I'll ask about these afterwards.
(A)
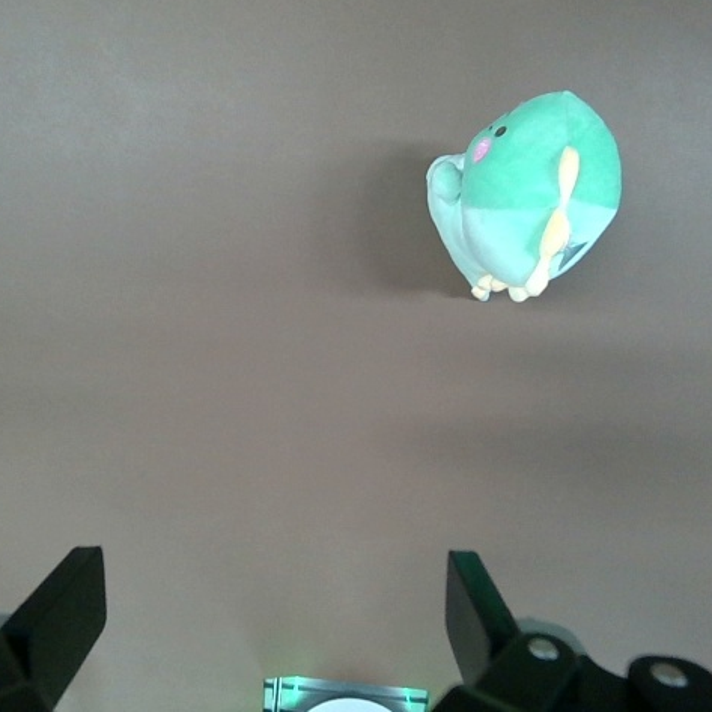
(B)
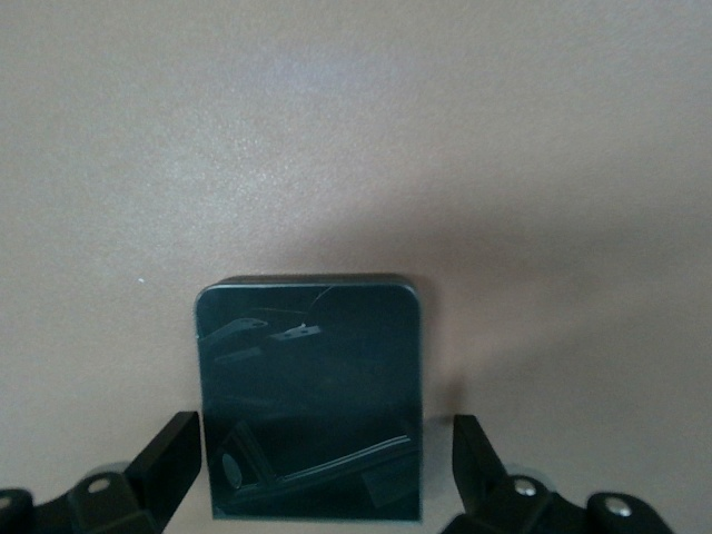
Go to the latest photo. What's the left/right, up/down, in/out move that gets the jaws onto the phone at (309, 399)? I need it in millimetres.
5mm left; 20mm up; 22mm back
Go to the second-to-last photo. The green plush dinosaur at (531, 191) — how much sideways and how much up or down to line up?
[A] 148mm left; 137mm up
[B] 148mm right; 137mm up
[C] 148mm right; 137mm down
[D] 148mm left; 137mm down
[B]
